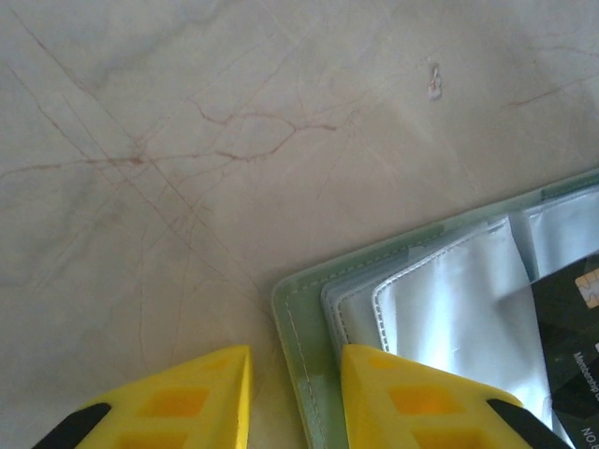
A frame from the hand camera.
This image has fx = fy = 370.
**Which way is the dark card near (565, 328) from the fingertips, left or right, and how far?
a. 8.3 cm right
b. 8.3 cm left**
a

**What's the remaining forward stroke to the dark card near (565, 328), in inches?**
0.7 in.

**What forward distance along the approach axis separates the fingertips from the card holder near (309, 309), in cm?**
0.9 cm.

